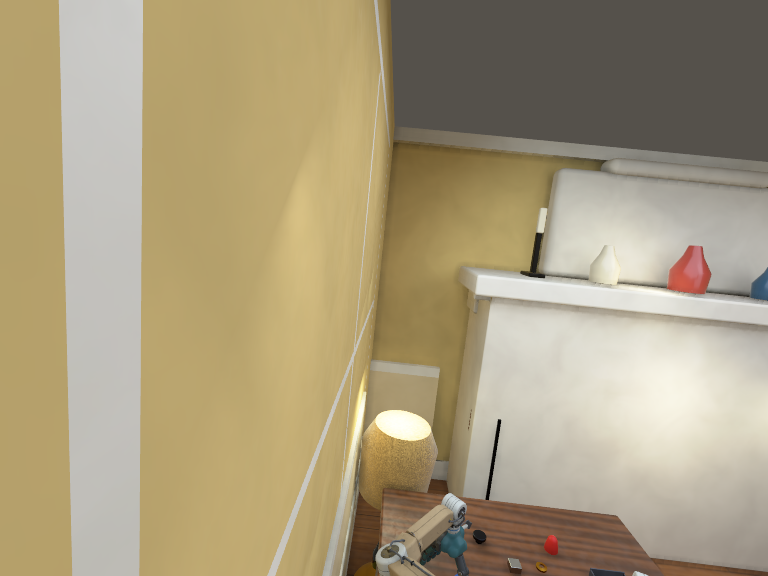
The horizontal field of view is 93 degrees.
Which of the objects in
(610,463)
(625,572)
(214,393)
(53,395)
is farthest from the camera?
(610,463)

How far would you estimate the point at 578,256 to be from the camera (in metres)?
2.872

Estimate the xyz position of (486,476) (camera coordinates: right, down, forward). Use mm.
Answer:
(745, 1369, 2677)

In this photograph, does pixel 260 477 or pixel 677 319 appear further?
pixel 677 319

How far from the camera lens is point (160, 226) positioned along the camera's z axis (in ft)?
0.604

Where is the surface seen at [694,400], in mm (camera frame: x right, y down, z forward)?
(2139, 775, 2538)

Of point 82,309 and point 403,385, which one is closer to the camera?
point 82,309

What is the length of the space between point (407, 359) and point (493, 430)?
925mm

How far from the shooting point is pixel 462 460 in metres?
2.821

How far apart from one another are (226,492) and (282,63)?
1.220ft

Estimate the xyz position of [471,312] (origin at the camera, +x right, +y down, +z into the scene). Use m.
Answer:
(0.725, 0.203, 3.054)

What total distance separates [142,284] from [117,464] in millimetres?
84

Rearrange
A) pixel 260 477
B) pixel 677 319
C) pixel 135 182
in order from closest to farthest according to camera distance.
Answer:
pixel 135 182 < pixel 260 477 < pixel 677 319

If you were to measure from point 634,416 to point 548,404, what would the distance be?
23.63 inches

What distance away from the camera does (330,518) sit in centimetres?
116.9

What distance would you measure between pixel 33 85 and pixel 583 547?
223.4 cm

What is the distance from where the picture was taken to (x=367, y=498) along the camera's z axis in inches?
79.72

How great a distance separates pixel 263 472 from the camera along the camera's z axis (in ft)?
1.317

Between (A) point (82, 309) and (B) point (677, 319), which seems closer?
(A) point (82, 309)

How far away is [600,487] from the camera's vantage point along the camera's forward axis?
265.5 cm

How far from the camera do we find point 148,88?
0.166 m

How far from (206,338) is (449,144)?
9.725 ft

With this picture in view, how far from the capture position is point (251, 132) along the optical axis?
0.915 feet
